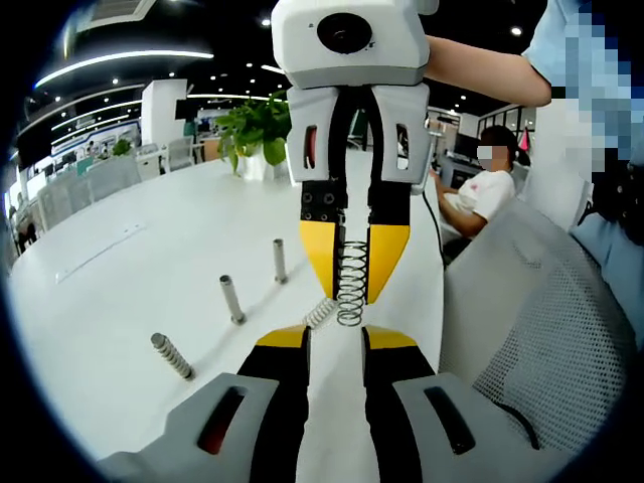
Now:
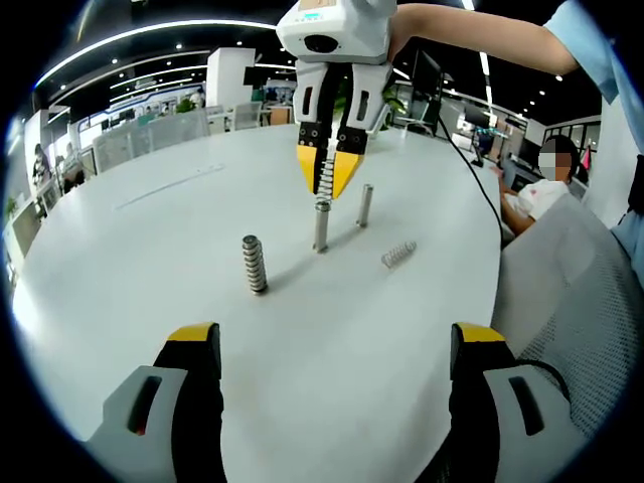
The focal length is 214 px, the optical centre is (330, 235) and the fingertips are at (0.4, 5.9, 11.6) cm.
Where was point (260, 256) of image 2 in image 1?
[173, 350]
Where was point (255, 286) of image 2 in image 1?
[181, 374]
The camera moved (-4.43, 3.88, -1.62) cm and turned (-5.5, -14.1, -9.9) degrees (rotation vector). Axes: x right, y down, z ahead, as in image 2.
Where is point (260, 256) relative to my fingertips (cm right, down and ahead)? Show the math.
Match in image 1: (173, 350)
Lens distortion: too large to triangulate
Depth ≈ 15.9 cm
Right of the camera ≈ -5.5 cm
Down from the camera ≈ 1.6 cm
Offset = (right, down, depth) - fingertips = (-5.5, 1.6, 15.9) - (0.4, 5.9, 11.6) = (-5.9, -4.3, 4.3) cm
Between the fingers? no
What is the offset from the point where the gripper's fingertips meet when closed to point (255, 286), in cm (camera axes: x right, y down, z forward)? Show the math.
Match in image 1: (181, 374)
Lens distortion: too large to triangulate
Depth ≈ 17.2 cm
Right of the camera ≈ -6.5 cm
Down from the camera ≈ 4.4 cm
Offset = (right, down, depth) - fingertips = (-6.5, 4.4, 17.2) - (0.4, 5.9, 11.6) = (-6.9, -1.5, 5.6) cm
Between the fingers? no
